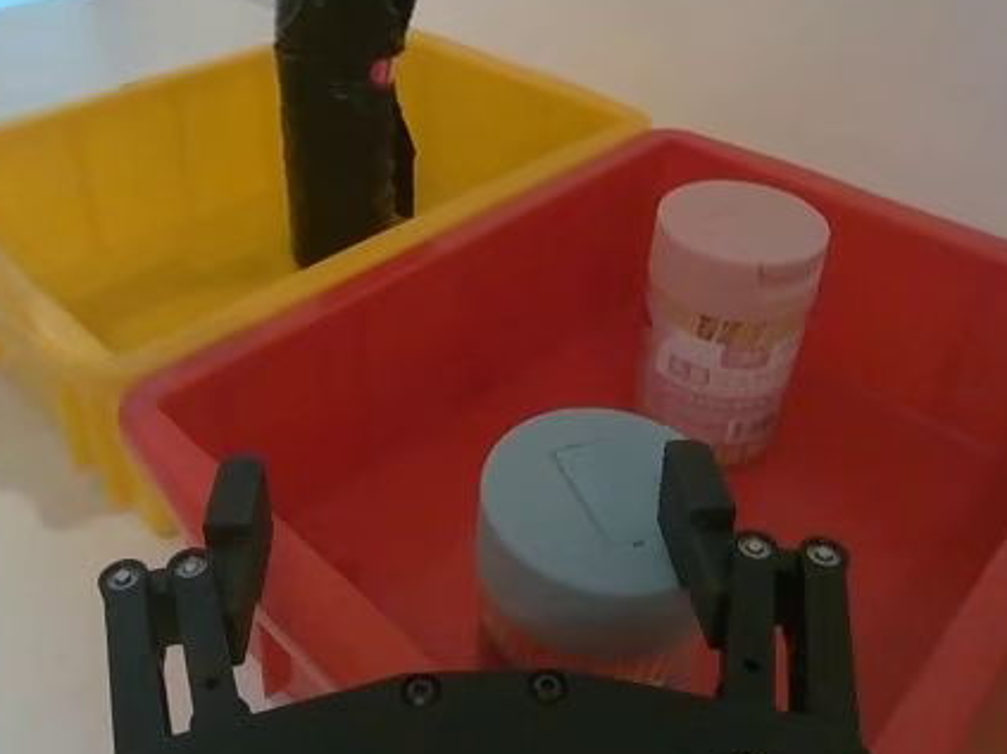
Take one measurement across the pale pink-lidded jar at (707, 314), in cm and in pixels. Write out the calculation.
Real size ≈ 4.6 cm
Opposite edges: (648, 300), (803, 339)
Size in pixels = √((803 − 648)² + (339 − 300)²) = 160 px
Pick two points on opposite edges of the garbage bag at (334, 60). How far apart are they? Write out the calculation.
Real size ≈ 4.3 cm
Opposite edges: (277, 60), (393, 60)
Size in pixels = 393 − 277 = 116 px
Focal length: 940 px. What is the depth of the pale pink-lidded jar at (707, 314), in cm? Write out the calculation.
Distance from the camera = focal length × real size ÷ size in pixels = 940 × 4.6 ÷ 160 = 27.0 cm
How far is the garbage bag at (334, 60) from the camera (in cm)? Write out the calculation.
Distance from the camera = focal length × real size ÷ size in pixels = 940 × 4.3 ÷ 116 = 34.8 cm
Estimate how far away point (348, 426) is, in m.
0.28
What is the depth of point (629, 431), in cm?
19.7
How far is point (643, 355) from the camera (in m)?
0.29
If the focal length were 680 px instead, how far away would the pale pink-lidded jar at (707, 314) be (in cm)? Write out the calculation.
Distance from the camera = focal length × real size ÷ size in pixels = 680 × 4.6 ÷ 160 = 19.5 cm
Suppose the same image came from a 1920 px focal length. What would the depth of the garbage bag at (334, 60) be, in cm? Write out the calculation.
Distance from the camera = focal length × real size ÷ size in pixels = 1920 × 4.3 ÷ 116 = 71.2 cm
